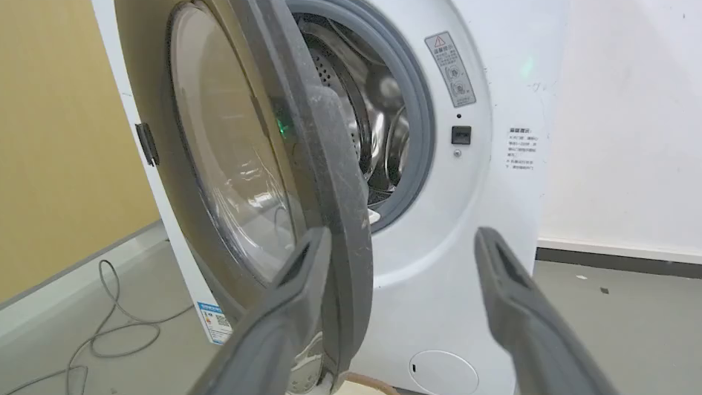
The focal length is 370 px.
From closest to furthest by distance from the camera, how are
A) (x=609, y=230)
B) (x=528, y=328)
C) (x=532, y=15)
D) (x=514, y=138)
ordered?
(x=528, y=328), (x=532, y=15), (x=514, y=138), (x=609, y=230)

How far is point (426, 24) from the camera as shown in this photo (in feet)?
1.259

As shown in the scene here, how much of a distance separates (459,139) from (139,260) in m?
1.151

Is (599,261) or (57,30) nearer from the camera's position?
(599,261)

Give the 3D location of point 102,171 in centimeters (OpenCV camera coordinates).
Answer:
(-70.1, -7.1, 109.9)

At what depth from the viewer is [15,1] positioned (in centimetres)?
88.0

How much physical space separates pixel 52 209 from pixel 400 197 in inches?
38.62

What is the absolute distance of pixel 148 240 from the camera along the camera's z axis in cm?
124.1

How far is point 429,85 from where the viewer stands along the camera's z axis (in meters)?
0.409

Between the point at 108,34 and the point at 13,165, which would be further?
the point at 13,165

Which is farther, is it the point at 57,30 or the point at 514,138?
the point at 57,30

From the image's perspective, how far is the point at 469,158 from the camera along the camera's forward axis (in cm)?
41.9

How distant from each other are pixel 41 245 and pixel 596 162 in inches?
54.46

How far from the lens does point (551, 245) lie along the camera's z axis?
89.4 centimetres

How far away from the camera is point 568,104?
0.761 metres

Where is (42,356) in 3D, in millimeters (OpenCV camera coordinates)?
(-691, 358, 843)

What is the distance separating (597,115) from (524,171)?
1.745ft

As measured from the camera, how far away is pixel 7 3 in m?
0.866

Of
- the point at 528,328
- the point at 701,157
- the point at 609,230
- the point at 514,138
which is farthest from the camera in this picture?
the point at 609,230

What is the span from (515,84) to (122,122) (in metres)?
1.142

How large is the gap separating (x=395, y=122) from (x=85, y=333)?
886mm

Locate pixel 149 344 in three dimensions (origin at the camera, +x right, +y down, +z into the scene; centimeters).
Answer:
(-45.1, 33.1, 84.1)

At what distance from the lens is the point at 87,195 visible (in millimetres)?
1067
